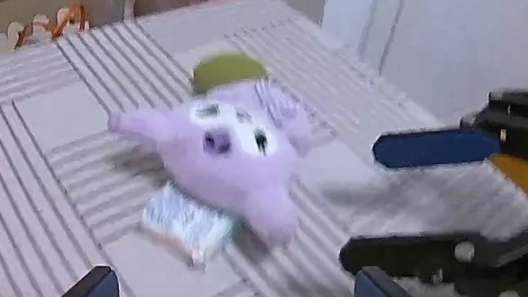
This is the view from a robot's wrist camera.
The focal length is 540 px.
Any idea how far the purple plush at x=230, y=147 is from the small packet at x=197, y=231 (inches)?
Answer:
The distance is about 1.8 inches.
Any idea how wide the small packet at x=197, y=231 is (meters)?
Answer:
It's about 0.026 meters across.
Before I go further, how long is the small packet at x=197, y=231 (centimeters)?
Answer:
Probably 4.5 centimeters.
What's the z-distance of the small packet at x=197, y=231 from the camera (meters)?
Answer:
Estimated at 0.263 meters.
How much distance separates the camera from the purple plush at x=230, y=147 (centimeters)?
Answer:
Roughly 26.3 centimeters from the viewpoint.
